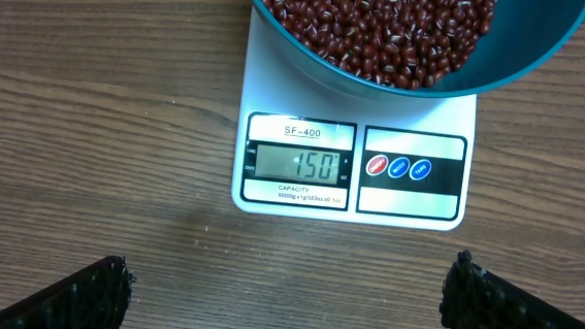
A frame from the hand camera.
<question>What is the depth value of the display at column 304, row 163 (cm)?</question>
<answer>Estimated at 21.1 cm.</answer>
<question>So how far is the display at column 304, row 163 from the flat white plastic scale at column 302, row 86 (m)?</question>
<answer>roughly 0.048 m</answer>
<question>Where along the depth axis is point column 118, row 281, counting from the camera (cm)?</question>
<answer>Its depth is about 9.2 cm.</answer>
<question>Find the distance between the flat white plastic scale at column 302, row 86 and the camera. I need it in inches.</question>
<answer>8.2 in.</answer>
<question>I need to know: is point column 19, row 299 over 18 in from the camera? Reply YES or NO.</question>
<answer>NO</answer>
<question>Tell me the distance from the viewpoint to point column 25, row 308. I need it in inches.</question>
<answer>Roughly 2.6 in from the viewpoint.</answer>
